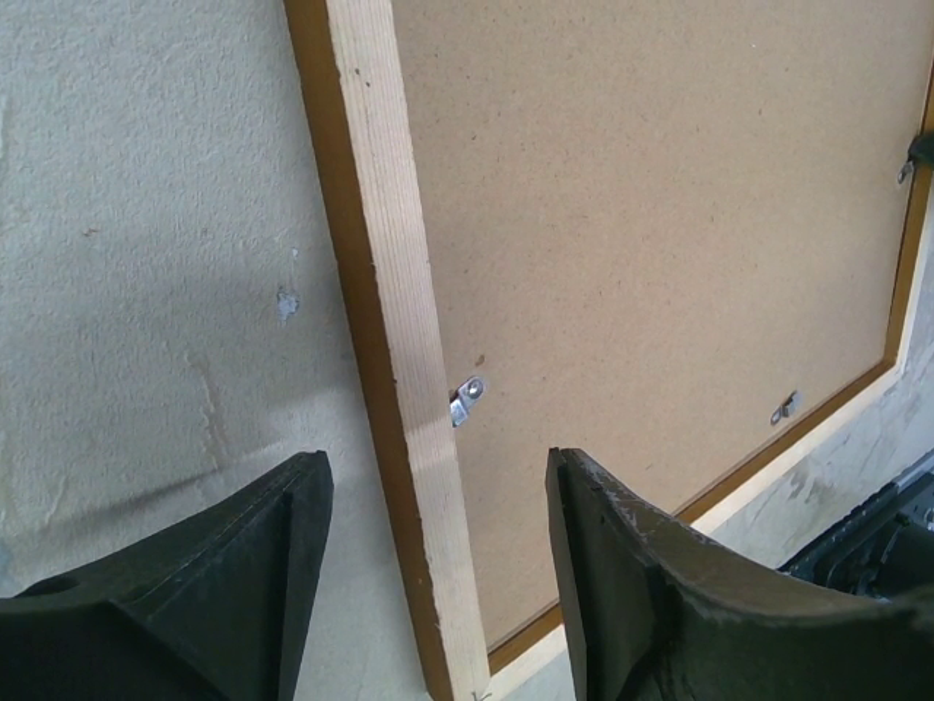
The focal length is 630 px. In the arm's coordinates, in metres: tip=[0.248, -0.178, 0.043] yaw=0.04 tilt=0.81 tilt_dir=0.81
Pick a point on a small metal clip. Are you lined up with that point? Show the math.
Small metal clip: at (469, 397)
Where the gripper would land if lowered straight down: (398, 435)
Error right in the picture ≈ 0.026 m
Error up in the picture ≈ 0.003 m
Picture right, in the arm's axes = (cos(yaw), sin(yaw)) = (cos(0.04), sin(0.04)) = (0.999, 0.040)
Picture up, in the arm's axes = (-sin(yaw), cos(yaw)) = (-0.040, 0.999)
Move = error right * picture right + error up * picture up = 0.026 * (0.999, 0.040) + 0.003 * (-0.040, 0.999) = (0.026, 0.004) m
Goal = tip + move = (0.248, -0.178) + (0.026, 0.004) = (0.274, -0.174) m
Length of the move = sqrt(0.026^2 + 0.004^2) = 0.026 m
Lined up (within 0.02 m)? 0.026 >= 0.02, so no
